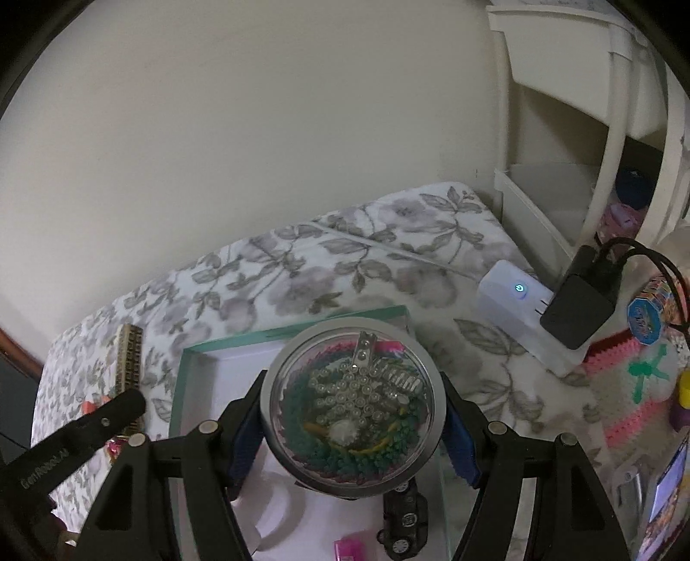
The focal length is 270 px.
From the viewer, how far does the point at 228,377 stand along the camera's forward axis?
9.48 inches

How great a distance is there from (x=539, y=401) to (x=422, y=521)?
13.0 centimetres

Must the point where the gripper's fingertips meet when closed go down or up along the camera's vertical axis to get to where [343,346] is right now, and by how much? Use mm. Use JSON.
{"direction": "up", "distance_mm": 20}

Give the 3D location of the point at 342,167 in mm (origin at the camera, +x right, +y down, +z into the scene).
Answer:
(-10, -186, 330)

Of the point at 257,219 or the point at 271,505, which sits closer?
the point at 271,505

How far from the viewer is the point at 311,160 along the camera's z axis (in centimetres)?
31.7

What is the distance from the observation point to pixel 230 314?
292 millimetres

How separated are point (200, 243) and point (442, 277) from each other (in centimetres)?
36.7

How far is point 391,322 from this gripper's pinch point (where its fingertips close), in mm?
103

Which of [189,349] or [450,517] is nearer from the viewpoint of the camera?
[450,517]

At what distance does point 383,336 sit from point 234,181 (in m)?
0.337

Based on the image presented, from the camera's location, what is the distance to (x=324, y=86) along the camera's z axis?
0.244 meters

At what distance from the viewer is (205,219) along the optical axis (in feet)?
1.158

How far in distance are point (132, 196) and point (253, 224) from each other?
0.223 meters

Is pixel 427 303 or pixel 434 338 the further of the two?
pixel 427 303

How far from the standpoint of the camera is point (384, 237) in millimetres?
304

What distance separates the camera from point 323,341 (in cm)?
10.3

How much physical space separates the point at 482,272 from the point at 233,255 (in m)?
0.326

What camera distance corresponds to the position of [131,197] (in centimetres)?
29.4

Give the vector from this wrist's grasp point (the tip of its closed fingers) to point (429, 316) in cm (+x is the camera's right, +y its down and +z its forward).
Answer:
(7.1, -2.5, 10.4)

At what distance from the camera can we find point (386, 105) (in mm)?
270

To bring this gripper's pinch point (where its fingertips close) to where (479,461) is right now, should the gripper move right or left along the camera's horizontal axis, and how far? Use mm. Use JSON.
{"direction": "right", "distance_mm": 38}

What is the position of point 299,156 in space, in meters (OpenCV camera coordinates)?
(-0.067, -0.197, 0.311)

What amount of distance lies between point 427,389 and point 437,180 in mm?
357

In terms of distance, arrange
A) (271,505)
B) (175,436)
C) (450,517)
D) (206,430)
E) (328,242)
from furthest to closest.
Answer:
(328,242)
(175,436)
(271,505)
(450,517)
(206,430)

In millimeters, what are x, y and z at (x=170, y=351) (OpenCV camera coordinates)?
(-232, 61, 284)

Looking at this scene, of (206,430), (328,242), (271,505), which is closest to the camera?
(206,430)
